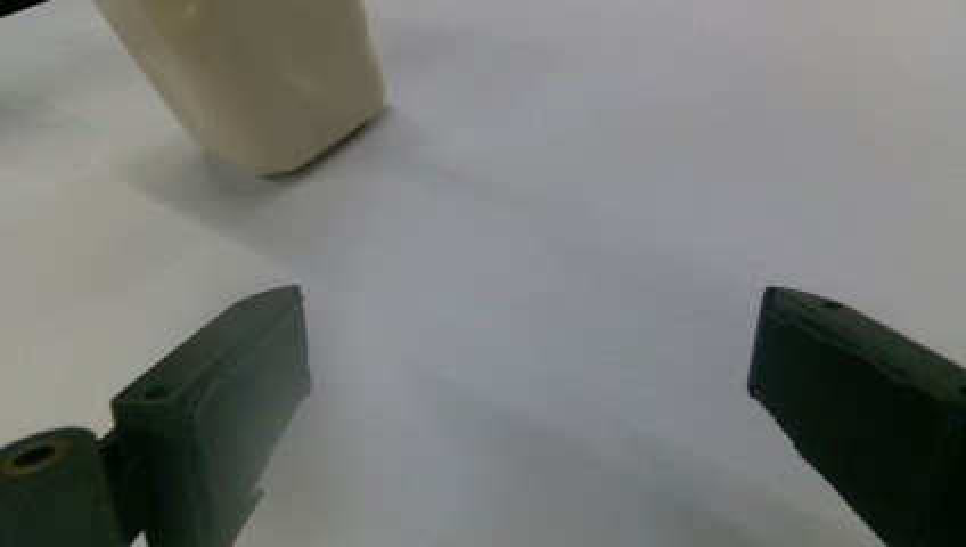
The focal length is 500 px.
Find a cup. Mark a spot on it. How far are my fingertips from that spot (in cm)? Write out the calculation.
Where the fingertips would meet: pixel (521, 301), depth ≈ 11.2 cm
Cup: pixel (256, 74), depth ≈ 18.2 cm
Ahead = object depth − fingertip depth = 18.2 − 11.2 = 7.0 cm
Right of the fingertips ≈ -9.2 cm
Down from the fingertips ≈ -8.0 cm
Distance = √(ahead² + right² + down²) = √(7.0² + (-9.2)² + (-8.0)²) = 14.1 cm
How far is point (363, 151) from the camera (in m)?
0.226
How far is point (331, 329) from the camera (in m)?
0.163
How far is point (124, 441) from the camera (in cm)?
6.0
